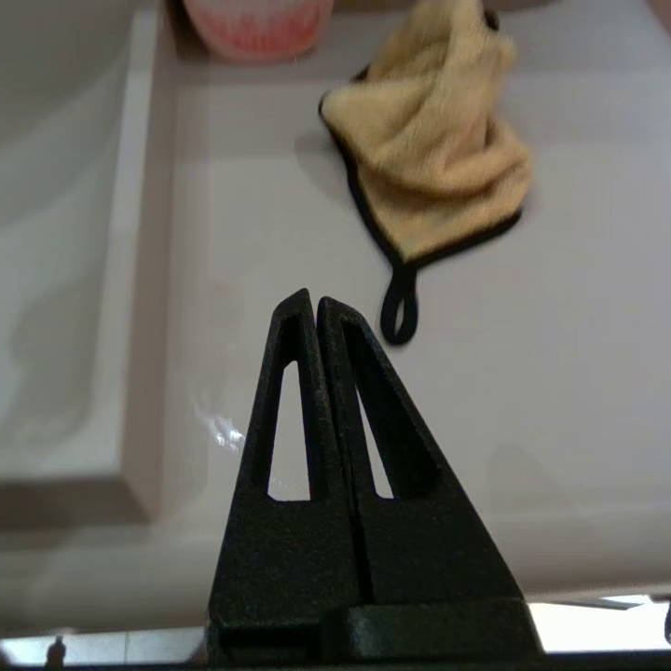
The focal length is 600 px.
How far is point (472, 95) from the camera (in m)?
0.313
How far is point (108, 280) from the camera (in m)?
0.268
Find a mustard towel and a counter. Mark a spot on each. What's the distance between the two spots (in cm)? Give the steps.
Mustard towel: pixel (431, 148), depth ≈ 31.9 cm
Counter: pixel (609, 374), depth ≈ 30.2 cm
Offset in the image plane ≈ 14.7 cm
Depth offset = 31.9 − 30.2 = 1.7 cm
Straight-line distance = √(offset in the image plane² + depth offset²) = √(14.7² + 1.7²) = 14.8 cm
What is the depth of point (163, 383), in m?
0.297
